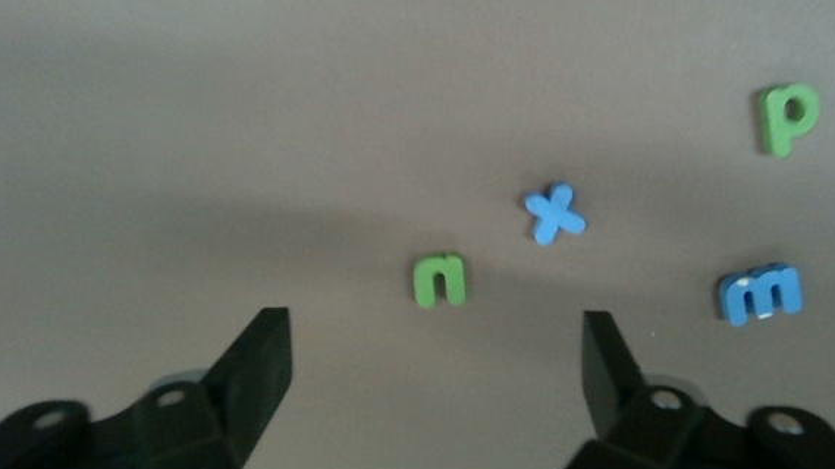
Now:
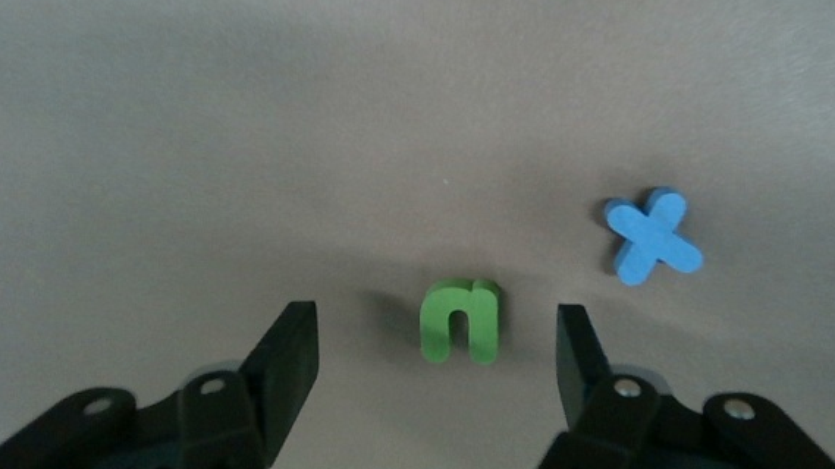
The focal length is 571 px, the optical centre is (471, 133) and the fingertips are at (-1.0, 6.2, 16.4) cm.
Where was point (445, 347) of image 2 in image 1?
[431, 296]
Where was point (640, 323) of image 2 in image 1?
[552, 267]
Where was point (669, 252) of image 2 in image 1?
[565, 222]
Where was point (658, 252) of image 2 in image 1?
[558, 223]
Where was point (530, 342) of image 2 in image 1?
[485, 286]
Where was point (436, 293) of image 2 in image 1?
[422, 262]
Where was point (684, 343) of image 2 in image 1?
[580, 278]
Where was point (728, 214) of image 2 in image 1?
[599, 194]
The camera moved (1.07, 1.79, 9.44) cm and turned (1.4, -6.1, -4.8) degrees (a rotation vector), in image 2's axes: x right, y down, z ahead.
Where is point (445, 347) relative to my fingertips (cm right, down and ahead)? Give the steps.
Same point in image 1: (431, 296)
Lens distortion: small
Without the rotation = (431, 296) rotated by (-1.4, 6.1, 4.8) degrees = (478, 309)
Shift in y = 309 - 347 = -38 px
Pixels from centre = 309 - 133 = 176 px
Depth = (focal length * move down - pixels from centre * move ahead) / shift = (571 * 1.79 - 176 * 9.44) / (-38) = (1022.09 - 1661.44) / (-38) = -639.35 / (-38) = 16.8 cm
Right of the camera = (x - centre x) * depth / focal length = (445 - 471) * 16.8 / 571 = -0.8 cm
Down from the camera = (y - centre y) * depth / focal length = (347 - 133) * 16.8 / 571 = 6.3 cm
Offset = (right, down, depth) - fingertips = (-0.8, 6.3, 16.8) - (-1.0, 6.2, 16.4) = (0.2, 0.1, 0.4) cm
Is that point where the fingertips would close? yes
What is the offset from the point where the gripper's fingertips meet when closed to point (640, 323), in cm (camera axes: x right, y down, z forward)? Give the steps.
Same point in image 1: (552, 267)
Lens distortion: small
Without the rotation = (552, 267) rotated by (-1.4, 6.1, 4.8) degrees = (603, 294)
Shift in x = 603 - 640 = -37 px
Pixels from centre = 603 - 471 = 132 px
Depth = (focal length * move right - pixels from centre * move ahead) / shift = (571 * 1.07 - 132 * 9.44) / (-37) = (610.97 - 1246.08) / (-37) = -635.11 / (-37) = 17.2 cm
Right of the camera = (x - centre x) * depth / focal length = (640 - 471) * 17.2 / 571 = 5.1 cm
Down from the camera = (y - centre y) * depth / focal length = (323 - 133) * 17.2 / 571 = 5.7 cm
Offset = (right, down, depth) - fingertips = (5.1, 5.7, 17.2) - (-1.0, 6.2, 16.4) = (6.1, -0.5, 0.8) cm
Is that point where the fingertips would close? no
